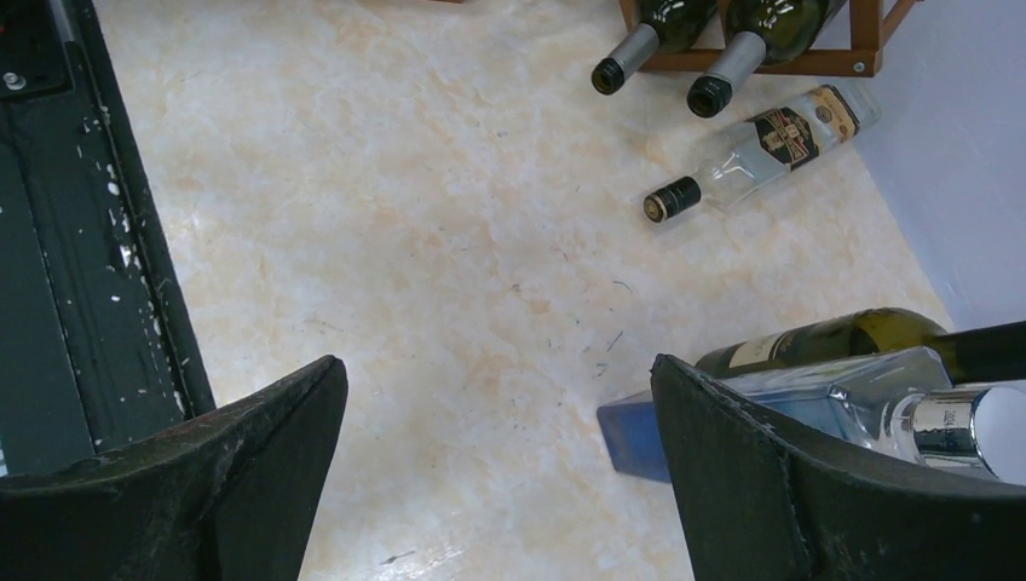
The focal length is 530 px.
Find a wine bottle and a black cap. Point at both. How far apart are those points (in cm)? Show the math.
Wine bottle: at (774, 27), depth: about 39.2 cm
Black cap: at (674, 196), depth: about 47.7 cm
Offset in the image plane: about 12.4 cm
Depth offset = 47.7 - 39.2 = 8.5 cm
Total distance = sqrt(offset in the image plane^2 + depth offset^2) = sqrt(12.4^2 + 8.5^2) = 15.0 cm
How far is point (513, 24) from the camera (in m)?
0.547
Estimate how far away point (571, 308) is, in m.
0.483
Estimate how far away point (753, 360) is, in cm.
39.7
